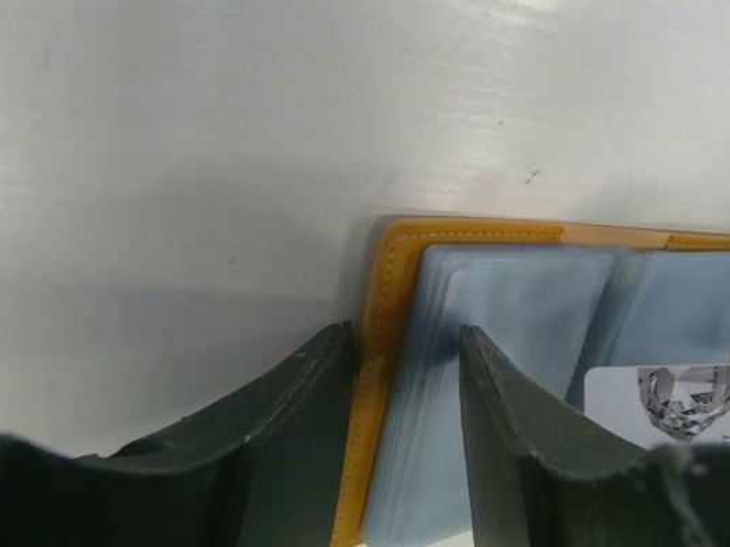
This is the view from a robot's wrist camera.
(1) Depth to the spot at pixel (176, 314), please. Use meters. Reply in plain English.
Solution: From the lens, the spot at pixel (176, 314) is about 0.134 m away.
(2) Depth to the spot at pixel (201, 434), please. Use meters. Reply in plain English.
Solution: From the lens, the spot at pixel (201, 434) is about 0.081 m away.
(3) Depth to the spot at pixel (91, 441), please. Use meters. Reply in plain English.
Solution: From the lens, the spot at pixel (91, 441) is about 0.139 m away.
(4) Depth to the spot at pixel (62, 177), please. Use meters. Reply in plain English.
Solution: From the lens, the spot at pixel (62, 177) is about 0.114 m away.
(5) Depth to the spot at pixel (91, 96), please. Use meters. Reply in plain English.
Solution: From the lens, the spot at pixel (91, 96) is about 0.110 m away.
(6) Depth to the spot at pixel (465, 69), please. Use meters. Reply in plain English.
Solution: From the lens, the spot at pixel (465, 69) is about 0.134 m away.
(7) If you stretched a string from the spot at pixel (176, 314) straight to the spot at pixel (91, 96), how long would it be? Use meters. Reply in plain English.
Solution: The spot at pixel (91, 96) lies at a distance from the spot at pixel (176, 314) of about 0.047 m.
(8) Can you tell how far the spot at pixel (226, 422) is from the camera? Use meters. Reply in plain English.
Solution: From where the picture was taken, the spot at pixel (226, 422) is about 0.086 m away.
